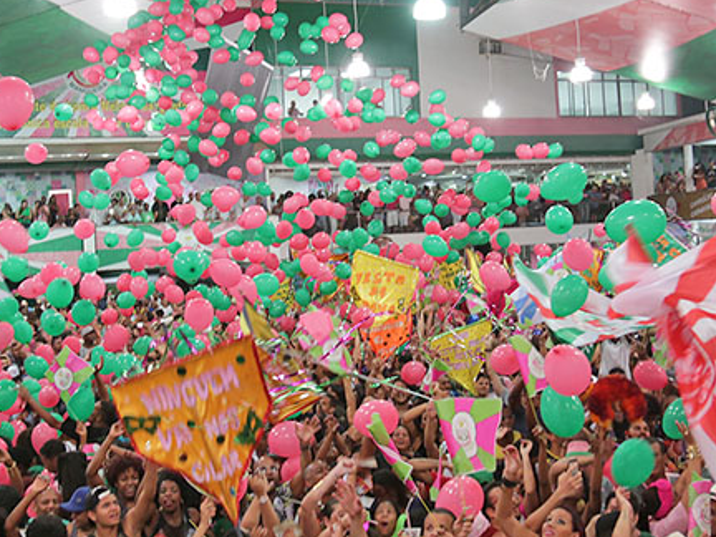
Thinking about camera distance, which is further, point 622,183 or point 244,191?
point 622,183

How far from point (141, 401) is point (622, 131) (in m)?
21.5

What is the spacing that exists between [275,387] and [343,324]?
89.3 inches

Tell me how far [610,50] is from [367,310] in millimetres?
7117

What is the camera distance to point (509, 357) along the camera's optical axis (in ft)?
21.2

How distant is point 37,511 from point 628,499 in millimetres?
2539

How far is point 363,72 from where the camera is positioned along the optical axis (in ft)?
35.2

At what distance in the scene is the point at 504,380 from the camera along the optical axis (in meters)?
7.17

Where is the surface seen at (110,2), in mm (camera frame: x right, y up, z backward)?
(-2140, 2293, -7801)

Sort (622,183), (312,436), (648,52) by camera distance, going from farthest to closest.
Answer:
(622,183), (648,52), (312,436)

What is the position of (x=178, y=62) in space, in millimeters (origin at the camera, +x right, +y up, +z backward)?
(-1837, 2104, -9293)

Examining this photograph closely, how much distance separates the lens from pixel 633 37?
42.1 ft

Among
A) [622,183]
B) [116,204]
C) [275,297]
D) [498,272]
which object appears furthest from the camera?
[622,183]

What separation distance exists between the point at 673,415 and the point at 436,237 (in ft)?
14.2

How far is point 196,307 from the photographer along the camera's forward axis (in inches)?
264

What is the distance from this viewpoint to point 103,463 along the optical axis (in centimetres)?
484

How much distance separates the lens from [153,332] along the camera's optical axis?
973 centimetres

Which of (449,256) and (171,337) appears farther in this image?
(449,256)

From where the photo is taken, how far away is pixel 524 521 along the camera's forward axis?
13.5ft

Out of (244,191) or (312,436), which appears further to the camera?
(244,191)

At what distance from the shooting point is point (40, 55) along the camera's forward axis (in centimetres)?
1261

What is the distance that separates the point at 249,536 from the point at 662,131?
68.0ft

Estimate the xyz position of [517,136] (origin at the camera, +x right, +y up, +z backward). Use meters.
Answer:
(3.85, 3.20, -22.40)
